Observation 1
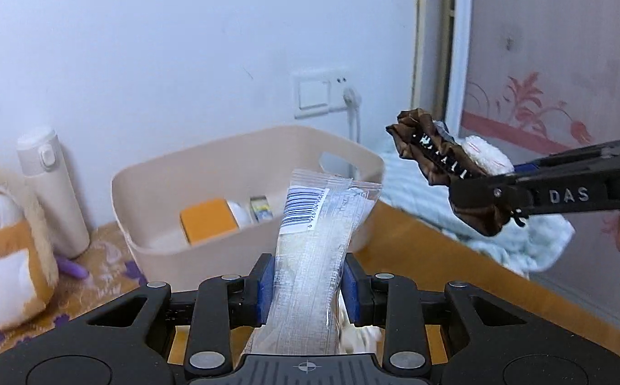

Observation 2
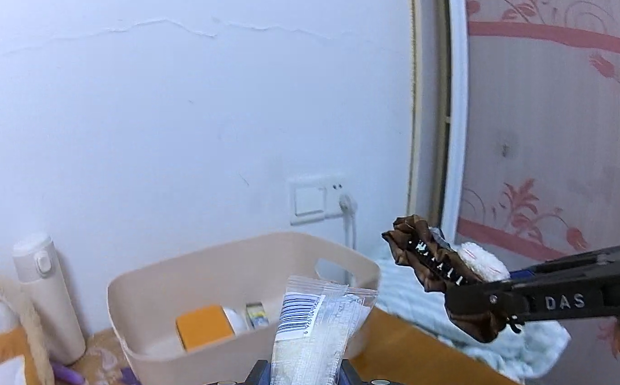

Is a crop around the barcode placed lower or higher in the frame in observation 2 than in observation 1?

lower

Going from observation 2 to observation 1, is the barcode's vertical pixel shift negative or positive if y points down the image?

negative

